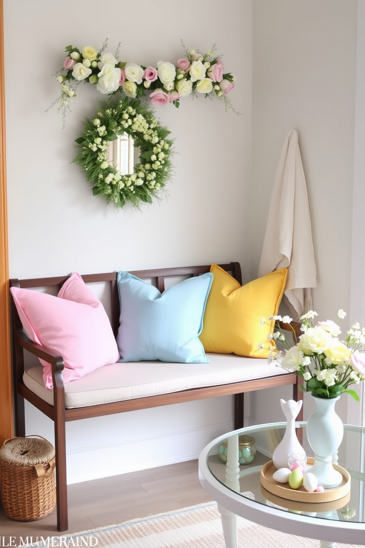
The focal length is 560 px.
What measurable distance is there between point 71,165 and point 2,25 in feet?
2.31

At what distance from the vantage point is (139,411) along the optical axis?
10.1 ft

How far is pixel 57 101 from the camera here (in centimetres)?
281

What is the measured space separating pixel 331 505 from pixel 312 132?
1969mm

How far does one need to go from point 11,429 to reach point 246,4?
2722mm

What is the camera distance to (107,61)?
2787 millimetres

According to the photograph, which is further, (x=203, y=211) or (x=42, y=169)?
(x=203, y=211)

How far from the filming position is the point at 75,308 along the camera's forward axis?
2.63 meters

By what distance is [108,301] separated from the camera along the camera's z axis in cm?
302

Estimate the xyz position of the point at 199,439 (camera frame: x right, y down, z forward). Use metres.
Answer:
(0.10, 0.97, 3.29)

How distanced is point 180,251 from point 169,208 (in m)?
0.25

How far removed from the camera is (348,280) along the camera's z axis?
278 cm

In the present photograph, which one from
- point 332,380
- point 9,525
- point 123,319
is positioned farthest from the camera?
point 123,319

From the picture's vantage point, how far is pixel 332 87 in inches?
111

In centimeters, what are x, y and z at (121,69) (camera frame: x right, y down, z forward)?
(-31, -106, 289)

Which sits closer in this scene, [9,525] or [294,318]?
[9,525]

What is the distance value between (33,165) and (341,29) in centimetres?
165

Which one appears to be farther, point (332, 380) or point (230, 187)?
point (230, 187)

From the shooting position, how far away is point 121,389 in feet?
8.03

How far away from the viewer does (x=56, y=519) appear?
8.14 feet

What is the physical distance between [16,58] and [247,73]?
138 centimetres

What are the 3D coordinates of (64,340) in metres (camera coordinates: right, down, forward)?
(-0.53, 0.30, 2.52)

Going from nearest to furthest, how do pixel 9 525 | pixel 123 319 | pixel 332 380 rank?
pixel 332 380 → pixel 9 525 → pixel 123 319
